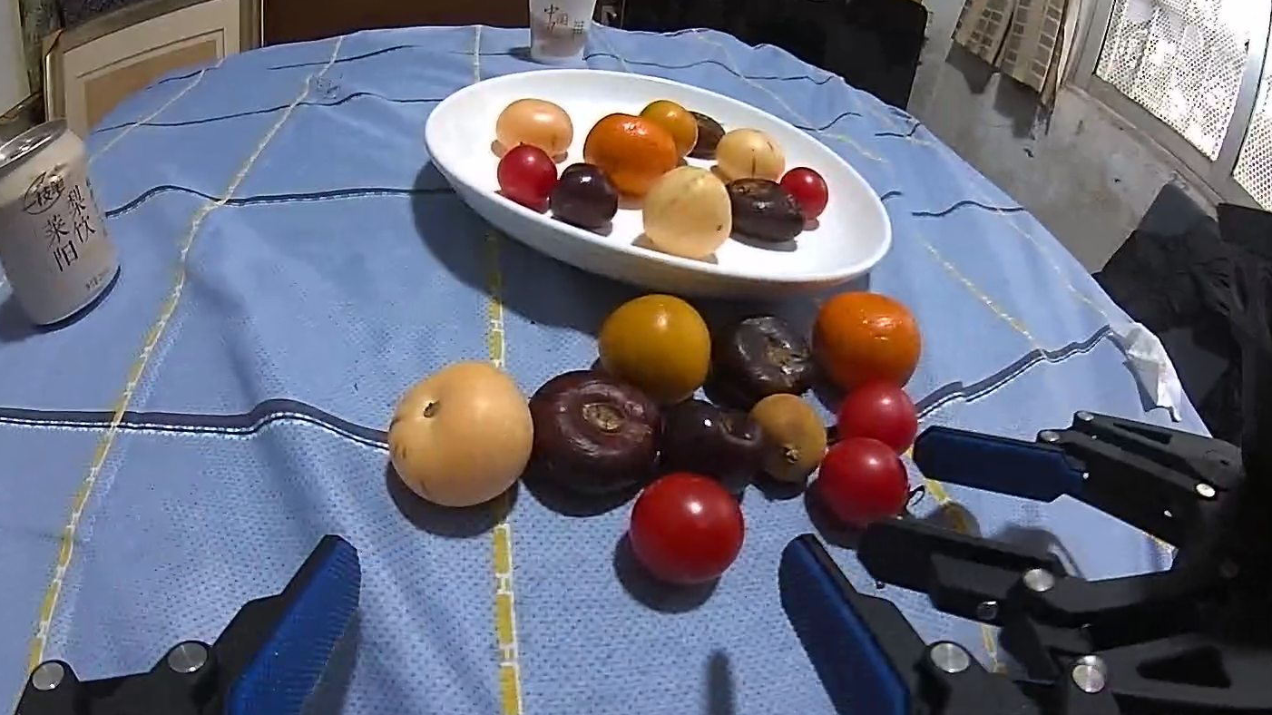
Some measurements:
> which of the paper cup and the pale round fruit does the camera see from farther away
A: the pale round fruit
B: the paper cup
B
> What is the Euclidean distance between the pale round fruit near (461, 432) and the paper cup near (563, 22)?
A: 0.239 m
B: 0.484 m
B
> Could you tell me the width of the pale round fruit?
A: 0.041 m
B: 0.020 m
A
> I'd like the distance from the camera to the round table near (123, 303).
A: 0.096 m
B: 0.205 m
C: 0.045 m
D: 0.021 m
B
